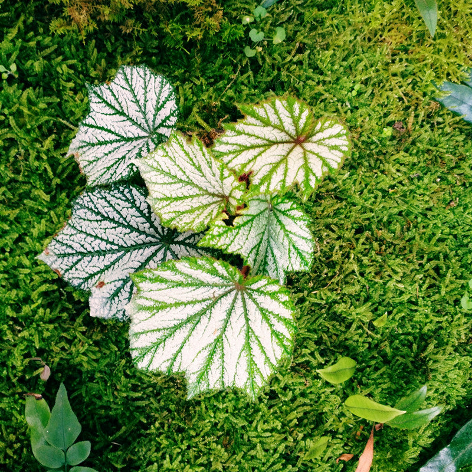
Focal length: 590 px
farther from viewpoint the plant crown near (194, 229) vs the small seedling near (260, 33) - the small seedling
